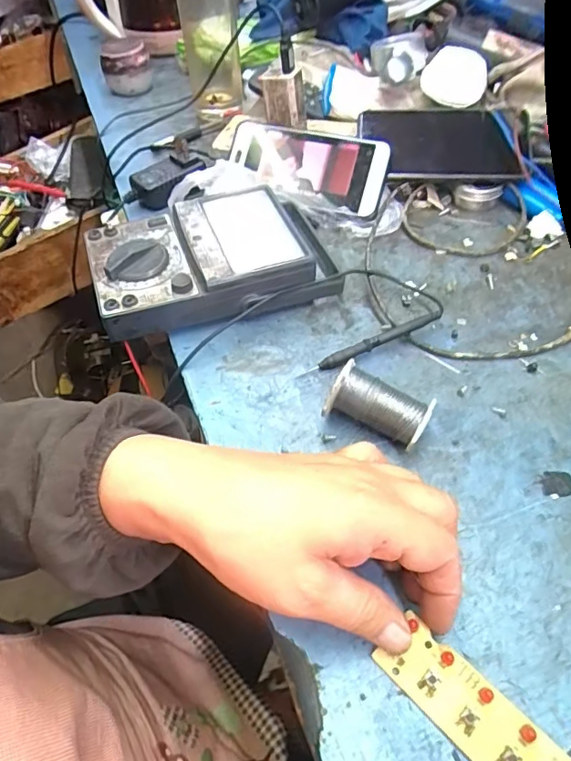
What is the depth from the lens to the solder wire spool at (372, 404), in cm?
33.3
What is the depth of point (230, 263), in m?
0.403
